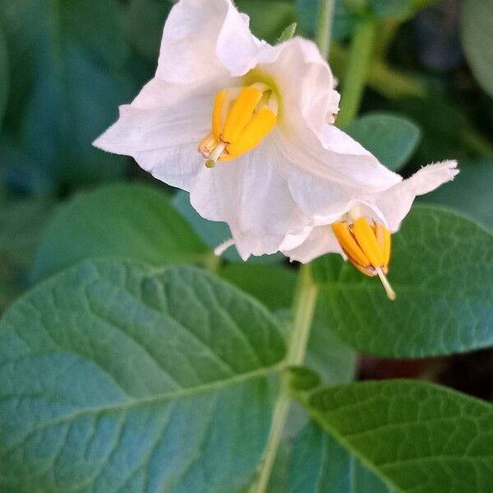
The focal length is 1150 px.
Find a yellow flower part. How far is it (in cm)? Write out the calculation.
Location: (366, 246)
Opposite edges: (346, 214), (394, 298)
Apparent size = √((394 − 346)² + (298 − 214)²) = 97 px
Actual size ≈ 1.1 cm
Depth = focal length × actual size ÷ apparent size = 1150 × 1.1 ÷ 97 = 13.0 cm
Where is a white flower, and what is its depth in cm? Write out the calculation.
Location: (365, 223)
Opposite edges: (296, 260), (457, 172)
Apparent size = √((457 − 296)² + (260 − 172)²) = 183 px
Actual size ≈ 2.0 cm
Depth = focal length × actual size ÷ apparent size = 1150 × 2.0 ÷ 183 = 12.6 cm
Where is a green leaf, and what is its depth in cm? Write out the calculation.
Location: (117, 230)
Opposite edges: (43, 237), (187, 225)
Apparent size = √((187 − 43)² + (237 − 225)²) = 144 px
Actual size ≈ 2.3 cm
Depth = focal length × actual size ÷ apparent size = 1150 × 2.3 ÷ 144 = 18.4 cm
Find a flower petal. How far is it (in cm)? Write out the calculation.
Location: (250, 199)
Opposite edges: (216, 165), (285, 234)
Apparent size = √((285 − 216)² + (234 − 165)²) = 98 px
Actual size ≈ 1.1 cm
Depth = focal length × actual size ÷ apparent size = 1150 × 1.1 ÷ 98 = 12.9 cm
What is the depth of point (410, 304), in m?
0.14
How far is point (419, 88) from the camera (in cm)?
21.9
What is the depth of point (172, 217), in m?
0.19
